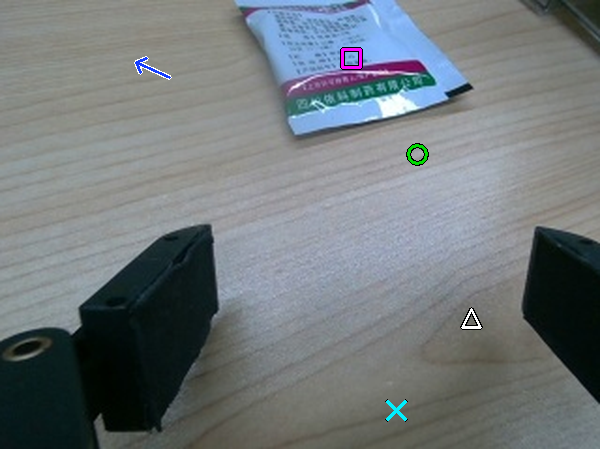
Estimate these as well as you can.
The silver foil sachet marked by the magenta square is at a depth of 15.3 centimetres.
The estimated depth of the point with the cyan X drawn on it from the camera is 9.7 centimetres.
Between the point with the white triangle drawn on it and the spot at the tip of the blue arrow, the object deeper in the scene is the spot at the tip of the blue arrow.
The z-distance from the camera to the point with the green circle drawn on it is 13.9 centimetres.
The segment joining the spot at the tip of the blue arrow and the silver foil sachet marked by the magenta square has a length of 8.3 centimetres.
